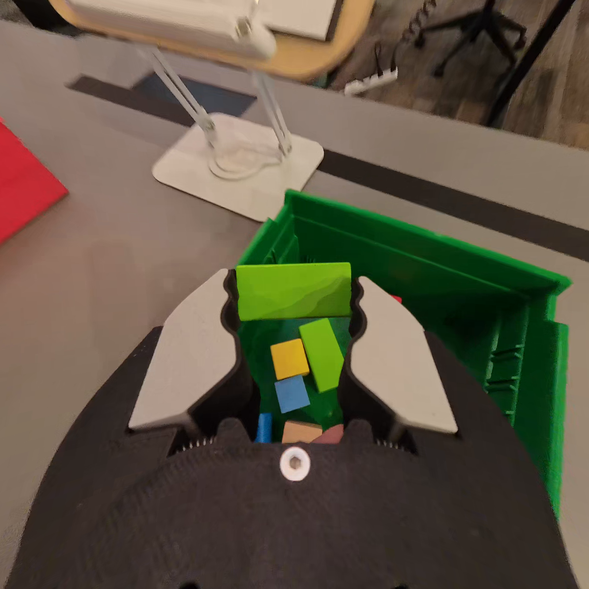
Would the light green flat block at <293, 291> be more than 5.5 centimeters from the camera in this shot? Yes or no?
yes
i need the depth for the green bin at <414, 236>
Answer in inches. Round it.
~7 inches
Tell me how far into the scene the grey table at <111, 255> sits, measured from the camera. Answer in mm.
~319 millimeters
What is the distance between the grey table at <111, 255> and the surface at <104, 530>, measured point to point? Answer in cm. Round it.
~36 centimeters
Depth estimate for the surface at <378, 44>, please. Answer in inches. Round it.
~70 inches
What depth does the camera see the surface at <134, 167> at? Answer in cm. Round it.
~38 centimeters
